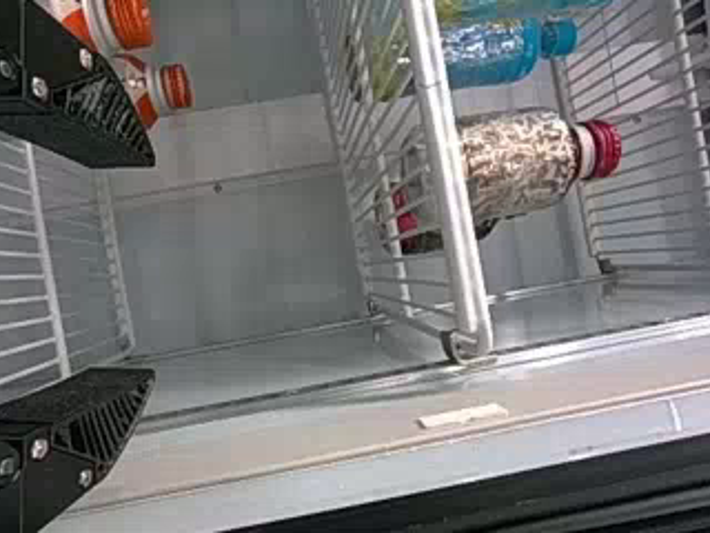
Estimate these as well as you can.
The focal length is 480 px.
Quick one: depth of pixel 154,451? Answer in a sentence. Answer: Its depth is about 21.3 centimeters.
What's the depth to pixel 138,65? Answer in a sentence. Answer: That's 39.0 centimeters.
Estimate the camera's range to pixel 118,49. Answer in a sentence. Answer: I'd estimate 28.9 centimeters.
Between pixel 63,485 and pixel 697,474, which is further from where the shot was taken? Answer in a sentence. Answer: Pixel 697,474 is further.
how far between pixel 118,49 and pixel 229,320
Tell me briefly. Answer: 33.5 centimeters
